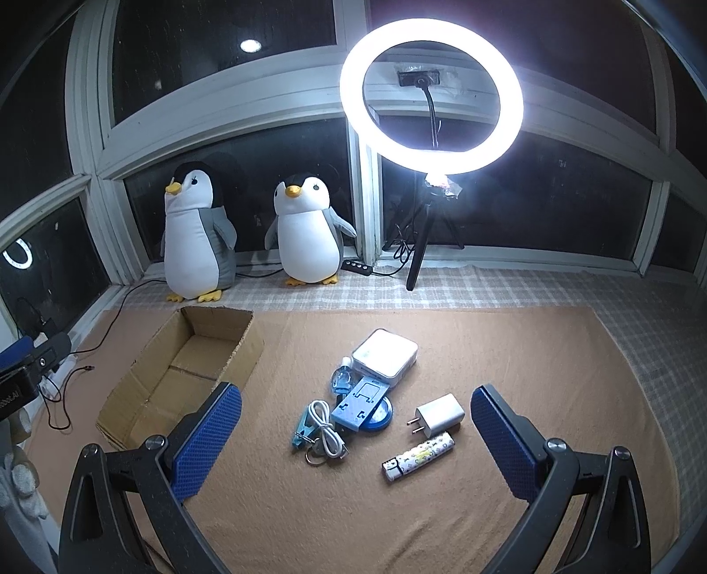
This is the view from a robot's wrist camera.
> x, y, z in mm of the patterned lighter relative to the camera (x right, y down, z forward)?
90, 150, 258
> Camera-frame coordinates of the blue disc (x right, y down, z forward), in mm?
30, 126, 291
